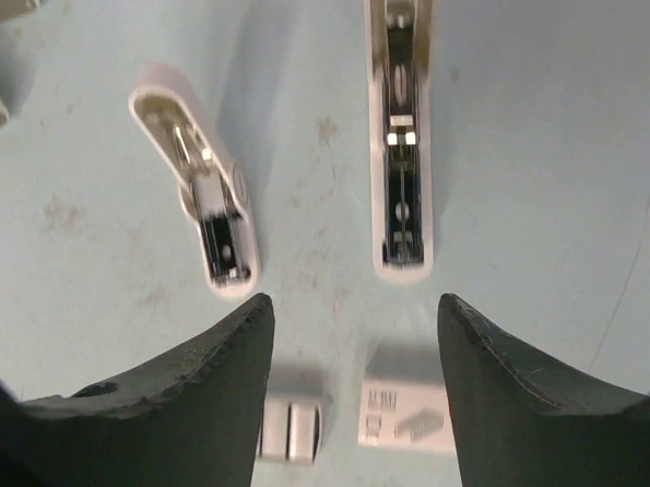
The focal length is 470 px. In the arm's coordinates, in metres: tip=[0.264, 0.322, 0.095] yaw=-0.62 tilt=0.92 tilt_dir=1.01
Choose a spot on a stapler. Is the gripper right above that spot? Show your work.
Stapler: at (211, 220)
Spot straight below the gripper: (371, 289)
Gap right in the image ≈ -0.077 m
Gap up in the image ≈ 0.035 m
Image right, in the arm's axes = (cos(yaw), sin(yaw)) = (cos(-0.62), sin(-0.62)) = (0.814, -0.581)
Image up, in the arm's axes = (-sin(yaw), cos(yaw)) = (0.581, 0.814)
Move = gap right × image right + gap up × image up = -0.077 × (0.814, -0.581) + 0.035 × (0.581, 0.814) = (-0.042, 0.073) m
New position = tip + move = (0.264, 0.322) + (-0.042, 0.073) = (0.222, 0.395) m
Length of the move = √((-0.042)² + 0.073²) = 0.084 m
Lined up (within 0.02 m)? 0.084 ≥ 0.02, so no
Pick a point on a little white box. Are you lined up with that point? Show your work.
Little white box: at (403, 412)
Spot straight below the gripper: (371, 289)
Gap right in the image ≈ 0.015 m
Gap up in the image ≈ -0.057 m
Image right, in the arm's axes = (cos(yaw), sin(yaw)) = (cos(-0.62), sin(-0.62)) = (0.814, -0.581)
Image up, in the arm's axes = (-sin(yaw), cos(yaw)) = (0.581, 0.814)
Move = gap right × image right + gap up × image up = 0.015 × (0.814, -0.581) + (-0.057) × (0.581, 0.814) = (-0.021, -0.055) m
New position = tip + move = (0.264, 0.322) + (-0.021, -0.055) = (0.243, 0.267) m
Length of the move = √((-0.021)² + (-0.055)²) = 0.059 m
Lined up (within 0.02 m)? 0.059 ≥ 0.02, so no
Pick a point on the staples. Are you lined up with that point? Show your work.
Staples: at (291, 428)
Spot straight below the gripper: (371, 289)
Gap right in the image ≈ -0.040 m
Gap up in the image ≈ -0.066 m
Image right, in the arm's axes = (cos(yaw), sin(yaw)) = (cos(-0.62), sin(-0.62)) = (0.814, -0.581)
Image up, in the arm's axes = (-sin(yaw), cos(yaw)) = (0.581, 0.814)
Move = gap right × image right + gap up × image up = -0.040 × (0.814, -0.581) + (-0.066) × (0.581, 0.814) = (-0.071, -0.030) m
New position = tip + move = (0.264, 0.322) + (-0.071, -0.030) = (0.193, 0.292) m
Length of the move = √((-0.071)² + (-0.030)²) = 0.077 m
Lined up (within 0.02 m)? 0.077 ≥ 0.02, so no
